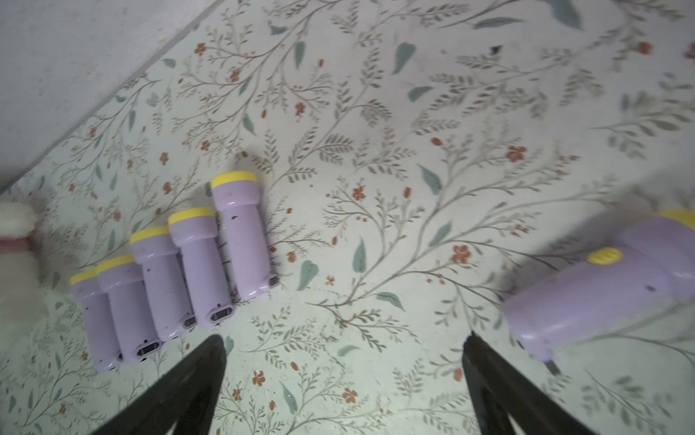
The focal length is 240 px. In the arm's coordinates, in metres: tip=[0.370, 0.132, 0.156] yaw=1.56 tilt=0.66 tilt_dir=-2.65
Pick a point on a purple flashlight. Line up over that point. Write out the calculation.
Purple flashlight: at (97, 319)
Going straight down, the gripper lands at: (399, 288)
Error right in the image: about -0.376 m
Error up in the image: about -0.055 m
Image right, in the arm's axes = (cos(yaw), sin(yaw)) = (cos(1.56), sin(1.56)) = (0.011, 1.000)
Image up, in the arm's axes = (-sin(yaw), cos(yaw)) = (-1.000, 0.011)
Move = error right * image right + error up * image up = -0.376 * (0.011, 1.000) + (-0.055) * (-1.000, 0.011) = (0.051, -0.377) m
Goal = tip + move = (0.370, 0.132) + (0.051, -0.377) = (0.421, -0.245) m
Distance to move = sqrt(0.051^2 + (-0.377)^2) = 0.380 m
Lined up before the move (within 0.02 m)? 0.380 >= 0.02, so no
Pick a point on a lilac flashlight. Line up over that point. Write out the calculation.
Lilac flashlight: at (192, 224)
Going straight down, the gripper lands at: (399, 288)
Error right in the image: about -0.216 m
Error up in the image: about 0.057 m
Image right, in the arm's axes = (cos(yaw), sin(yaw)) = (cos(1.56), sin(1.56)) = (0.011, 1.000)
Image up, in the arm's axes = (-sin(yaw), cos(yaw)) = (-1.000, 0.011)
Move = error right * image right + error up * image up = -0.216 * (0.011, 1.000) + 0.057 * (-1.000, 0.011) = (-0.059, -0.215) m
Goal = tip + move = (0.370, 0.132) + (-0.059, -0.215) = (0.311, -0.083) m
Distance to move = sqrt((-0.059)^2 + (-0.215)^2) = 0.223 m
Lined up before the move (within 0.02 m)? 0.223 >= 0.02, so no
